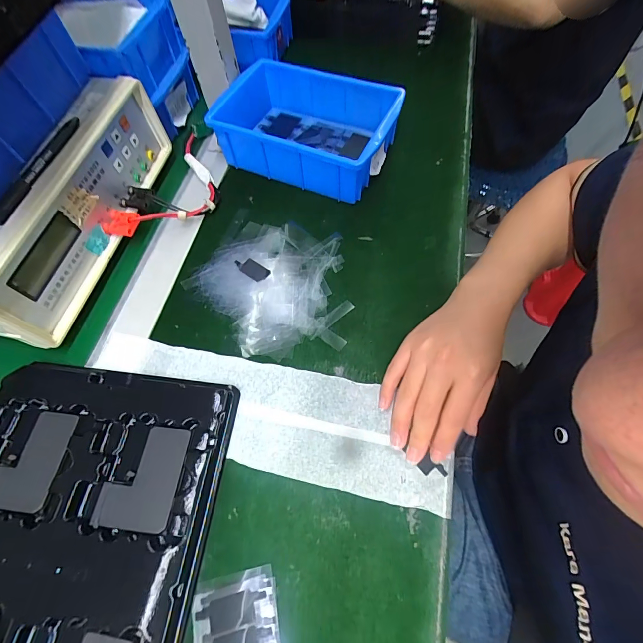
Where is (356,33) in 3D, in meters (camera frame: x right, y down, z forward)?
(0.055, -0.455, 0.549)

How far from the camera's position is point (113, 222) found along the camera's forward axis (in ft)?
1.225

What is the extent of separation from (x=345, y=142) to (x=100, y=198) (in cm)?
28.2

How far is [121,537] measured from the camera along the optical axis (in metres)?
0.259

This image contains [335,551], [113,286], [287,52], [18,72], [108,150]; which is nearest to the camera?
[335,551]

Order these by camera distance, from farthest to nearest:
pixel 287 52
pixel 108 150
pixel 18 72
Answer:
pixel 287 52 → pixel 108 150 → pixel 18 72

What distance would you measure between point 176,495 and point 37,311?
207mm

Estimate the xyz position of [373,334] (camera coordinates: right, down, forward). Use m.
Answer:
(0.050, 0.012, 0.336)

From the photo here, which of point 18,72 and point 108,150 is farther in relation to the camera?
point 108,150

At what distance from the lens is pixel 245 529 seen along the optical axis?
10.62 inches

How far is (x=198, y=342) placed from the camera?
34.2cm

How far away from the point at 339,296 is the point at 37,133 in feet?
1.040

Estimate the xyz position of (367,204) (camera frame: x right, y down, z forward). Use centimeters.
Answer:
(5.3, -13.5, 40.1)

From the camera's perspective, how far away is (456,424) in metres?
0.266

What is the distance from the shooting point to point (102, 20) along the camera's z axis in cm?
41.9

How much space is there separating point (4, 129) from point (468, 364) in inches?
16.78

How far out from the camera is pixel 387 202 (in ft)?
1.319

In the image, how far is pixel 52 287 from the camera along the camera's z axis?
0.324 meters

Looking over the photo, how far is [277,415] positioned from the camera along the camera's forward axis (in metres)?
0.308

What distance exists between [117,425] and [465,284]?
328mm

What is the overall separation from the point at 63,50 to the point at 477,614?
0.699 meters

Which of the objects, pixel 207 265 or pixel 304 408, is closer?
pixel 304 408

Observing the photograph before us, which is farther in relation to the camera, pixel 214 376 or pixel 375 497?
pixel 214 376
